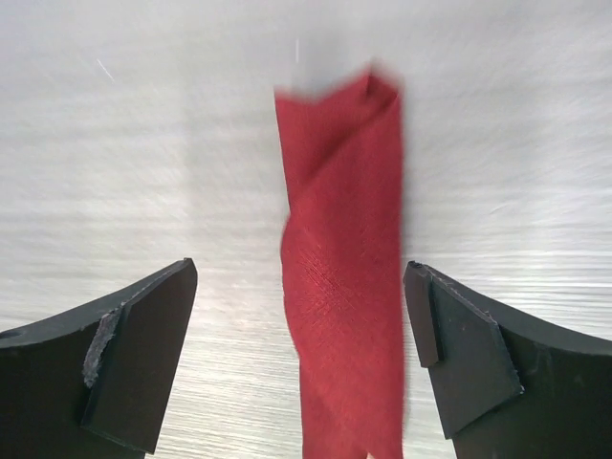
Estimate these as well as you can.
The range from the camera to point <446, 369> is 0.113m.
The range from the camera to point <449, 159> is 0.226m.
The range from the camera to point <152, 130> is 0.274m.
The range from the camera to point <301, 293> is 0.214m.
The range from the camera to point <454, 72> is 0.219m.
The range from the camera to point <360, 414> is 0.202m.
